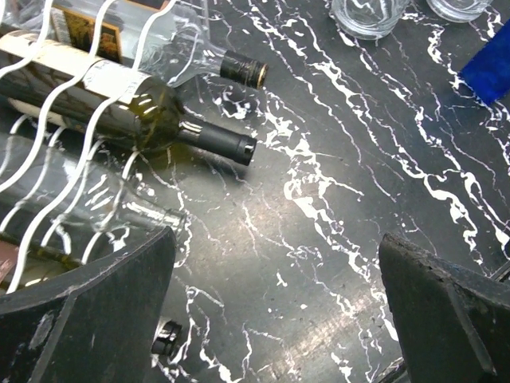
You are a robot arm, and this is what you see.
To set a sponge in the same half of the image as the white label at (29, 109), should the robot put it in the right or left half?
Left
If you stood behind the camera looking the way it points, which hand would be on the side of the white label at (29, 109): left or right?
Left
